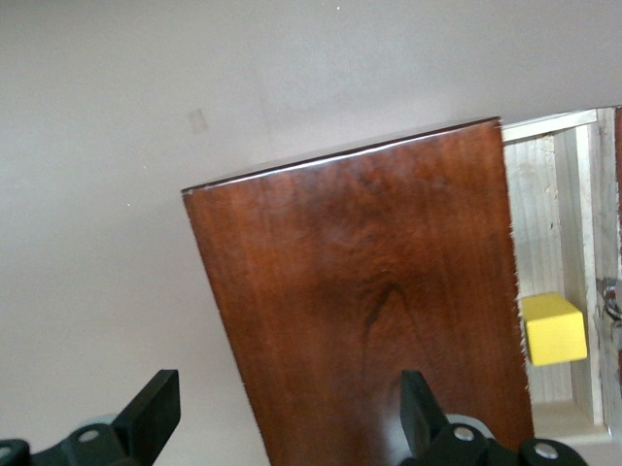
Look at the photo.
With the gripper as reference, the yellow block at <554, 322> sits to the right.
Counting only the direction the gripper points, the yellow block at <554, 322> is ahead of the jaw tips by 17.3 centimetres.
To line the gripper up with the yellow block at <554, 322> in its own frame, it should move 22.8 centimetres right and 3.1 centimetres down.
